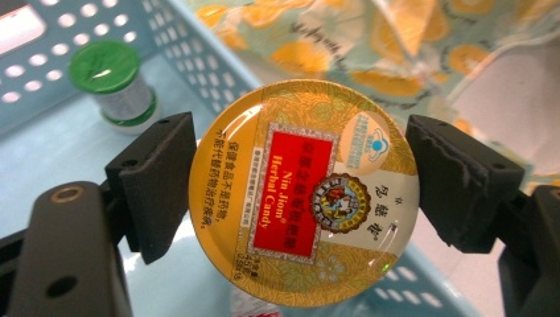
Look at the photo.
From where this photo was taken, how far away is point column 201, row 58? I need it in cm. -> Somewhere near 17.0 centimetres.
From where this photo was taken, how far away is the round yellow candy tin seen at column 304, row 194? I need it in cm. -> Somewhere near 7.5 centimetres.
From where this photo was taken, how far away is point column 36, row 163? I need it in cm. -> Somewhere near 19.8 centimetres.
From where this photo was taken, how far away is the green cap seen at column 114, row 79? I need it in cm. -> Somewhere near 16.3 centimetres.
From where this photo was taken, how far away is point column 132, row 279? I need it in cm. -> Somewhere near 17.9 centimetres.
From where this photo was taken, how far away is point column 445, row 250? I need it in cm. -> Somewhere near 20.6 centimetres.
